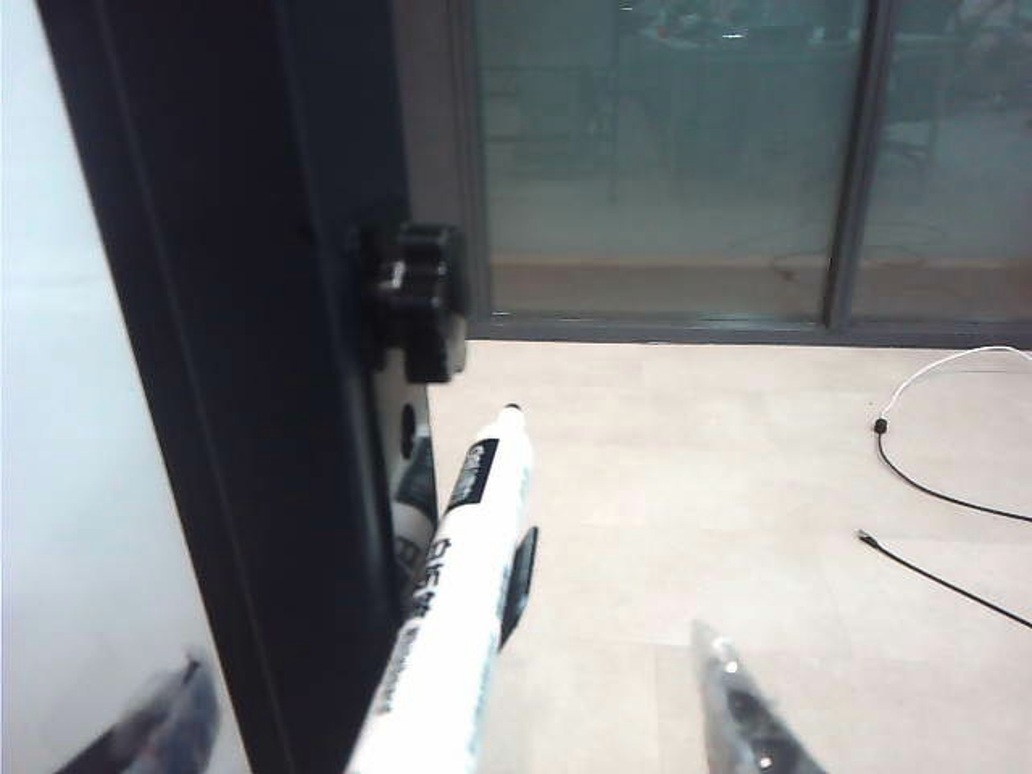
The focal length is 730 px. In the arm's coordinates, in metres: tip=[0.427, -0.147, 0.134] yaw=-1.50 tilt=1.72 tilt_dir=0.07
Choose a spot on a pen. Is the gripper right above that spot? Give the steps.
Pen: pixel (460, 613)
Where the gripper would land: (458, 695)
Gap right in the picture ≈ -0.001 m
Gap up in the picture ≈ 0.016 m
Picture right, in the arm's axes = (cos(yaw), sin(yaw)) = (cos(-1.50), sin(-1.50)) = (0.071, -0.997)
Picture up, in the arm's axes = (-sin(yaw), cos(yaw)) = (0.997, 0.071)
Move = gap right × picture right + gap up × picture up = -0.001 × (0.071, -0.997) + 0.016 × (0.997, 0.071) = (0.016, 0.002) m
Target = tip + move = (0.427, -0.147) + (0.016, 0.002) = (0.443, -0.145) m
Distance to move = √(0.016² + 0.002²) = 0.016 m
Lined up (within 0.02 m)? 0.016 < 0.02, so yes
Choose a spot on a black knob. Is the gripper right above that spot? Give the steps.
Black knob: pixel (416, 297)
Where the gripper would land: (458, 695)
Gap right in the picture ≈ -0.005 m
Gap up in the picture ≈ 0.020 m
Picture right, in the arm's axes = (cos(yaw), sin(yaw)) = (cos(-1.50), sin(-1.50)) = (0.071, -0.997)
Picture up, in the arm's axes = (-sin(yaw), cos(yaw)) = (0.997, 0.071)
Move = gap right × picture right + gap up × picture up = -0.005 × (0.071, -0.997) + 0.020 × (0.997, 0.071) = (0.020, 0.006) m
Target = tip + move = (0.427, -0.147) + (0.020, 0.006) = (0.447, -0.141) m
Distance to move = √(0.020² + 0.006²) = 0.021 m
Lined up (within 0.02 m)? 0.021 ≥ 0.02, so no
